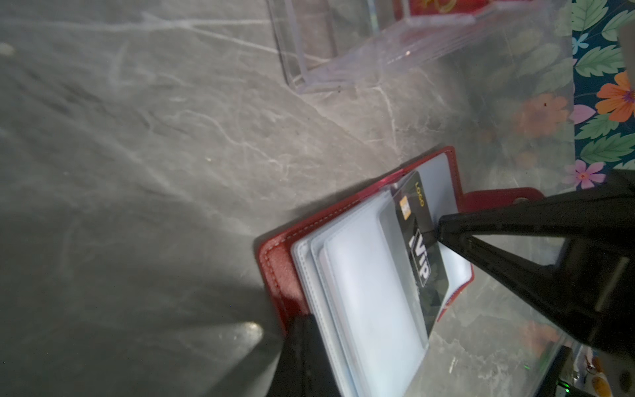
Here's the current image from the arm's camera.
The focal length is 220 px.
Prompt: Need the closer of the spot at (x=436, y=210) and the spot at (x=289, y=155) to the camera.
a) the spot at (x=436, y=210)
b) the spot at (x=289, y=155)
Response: b

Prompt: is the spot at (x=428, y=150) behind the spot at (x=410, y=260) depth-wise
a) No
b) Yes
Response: b

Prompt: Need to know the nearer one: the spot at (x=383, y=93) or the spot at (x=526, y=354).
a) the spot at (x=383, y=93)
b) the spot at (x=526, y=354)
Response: a

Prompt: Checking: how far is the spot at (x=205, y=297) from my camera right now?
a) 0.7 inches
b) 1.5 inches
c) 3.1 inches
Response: c

